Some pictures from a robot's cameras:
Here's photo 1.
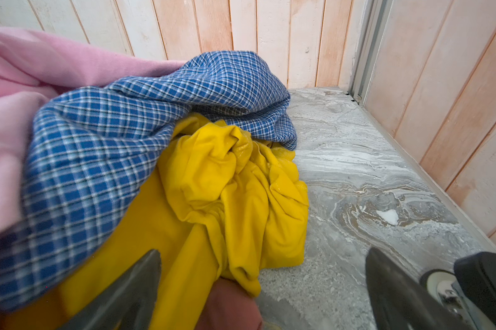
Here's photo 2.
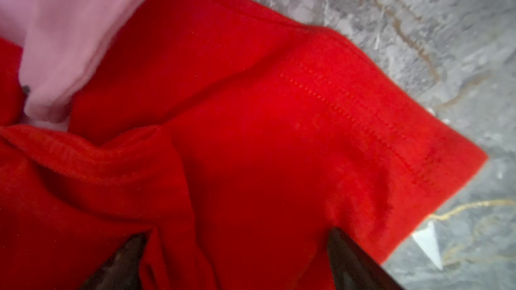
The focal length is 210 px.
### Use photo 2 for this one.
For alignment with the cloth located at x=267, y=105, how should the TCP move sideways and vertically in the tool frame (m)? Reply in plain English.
That's 0.01 metres to the right and 0.05 metres up.

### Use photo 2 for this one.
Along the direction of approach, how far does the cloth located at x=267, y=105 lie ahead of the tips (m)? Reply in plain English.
Roughly 0.02 metres.

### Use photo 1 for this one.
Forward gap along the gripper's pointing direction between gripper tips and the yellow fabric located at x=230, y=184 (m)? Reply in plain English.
Roughly 0.06 metres.

